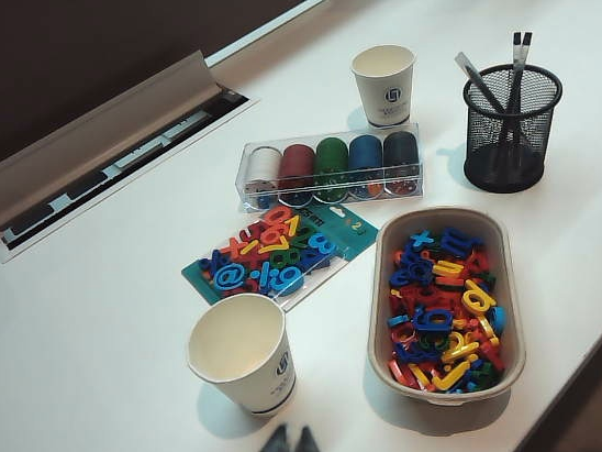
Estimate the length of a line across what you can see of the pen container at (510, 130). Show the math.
True size ≈ 12.6 cm
Edge pixels: (512, 66), (512, 191)
Apparent size = 191 - 66 = 125 px
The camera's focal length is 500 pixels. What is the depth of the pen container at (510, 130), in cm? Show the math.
Depth = focal length * true size / apparent size = 500 * 12.6 / 125 = 50.4 cm
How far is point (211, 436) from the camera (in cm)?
40.7
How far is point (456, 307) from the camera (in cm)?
41.4
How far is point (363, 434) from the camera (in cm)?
38.6
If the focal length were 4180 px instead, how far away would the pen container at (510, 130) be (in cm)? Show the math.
Depth = focal length * true size / apparent size = 4180 * 12.6 / 125 = 421.3 cm
